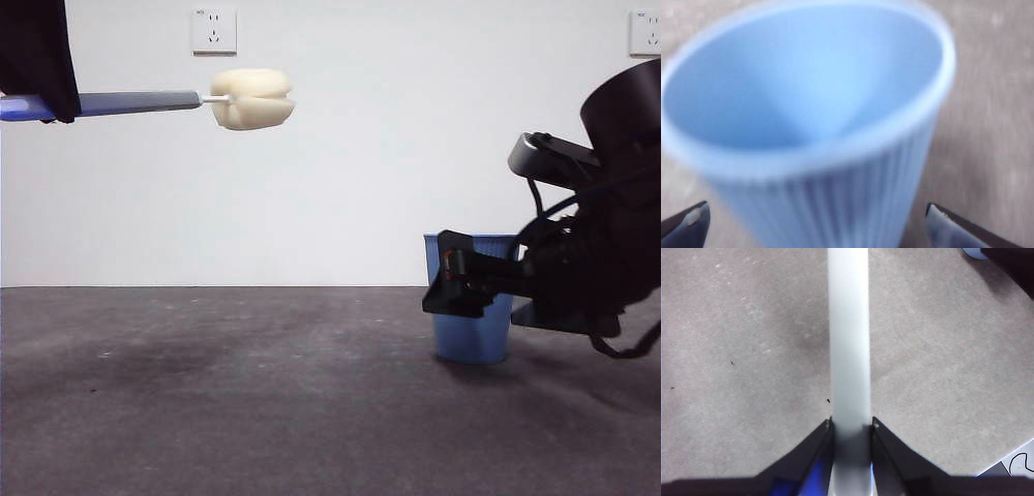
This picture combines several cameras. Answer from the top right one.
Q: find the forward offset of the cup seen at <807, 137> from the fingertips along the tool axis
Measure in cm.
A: 2.4 cm
